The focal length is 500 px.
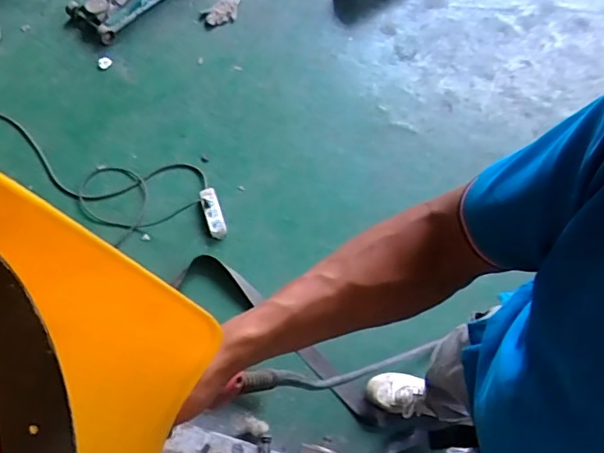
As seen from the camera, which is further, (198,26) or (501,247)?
(198,26)

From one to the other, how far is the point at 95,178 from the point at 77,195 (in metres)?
0.087

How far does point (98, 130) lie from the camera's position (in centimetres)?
186.9

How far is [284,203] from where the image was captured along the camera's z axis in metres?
1.714

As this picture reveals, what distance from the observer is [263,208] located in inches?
67.15

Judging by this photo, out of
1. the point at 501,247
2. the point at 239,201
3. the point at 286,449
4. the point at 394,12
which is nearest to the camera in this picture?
the point at 501,247

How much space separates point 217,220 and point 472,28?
50.02 inches

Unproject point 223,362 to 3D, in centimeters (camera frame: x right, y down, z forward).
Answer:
(-6.1, 10.6, 38.7)

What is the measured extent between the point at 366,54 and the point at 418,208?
5.437 feet

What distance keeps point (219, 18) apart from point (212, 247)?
44.13 inches

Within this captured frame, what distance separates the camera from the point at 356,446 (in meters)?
1.352

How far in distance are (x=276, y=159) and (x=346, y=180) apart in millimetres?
262

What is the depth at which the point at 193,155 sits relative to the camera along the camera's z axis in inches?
70.40

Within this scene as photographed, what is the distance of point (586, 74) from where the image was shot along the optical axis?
6.322 ft

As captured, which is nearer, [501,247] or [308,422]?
[501,247]

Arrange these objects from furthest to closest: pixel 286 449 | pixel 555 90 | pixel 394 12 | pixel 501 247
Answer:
pixel 394 12 → pixel 555 90 → pixel 286 449 → pixel 501 247

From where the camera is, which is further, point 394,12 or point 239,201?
point 394,12

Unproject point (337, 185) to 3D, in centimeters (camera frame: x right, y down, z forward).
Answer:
(12.4, -14.1, 172.7)

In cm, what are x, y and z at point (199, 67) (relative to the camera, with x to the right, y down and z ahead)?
(-40.5, -62.5, 195.4)

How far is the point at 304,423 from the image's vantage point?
1.379 m

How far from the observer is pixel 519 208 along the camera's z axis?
355mm

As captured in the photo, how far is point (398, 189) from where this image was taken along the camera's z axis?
1.707m

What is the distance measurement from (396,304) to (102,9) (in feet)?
7.288
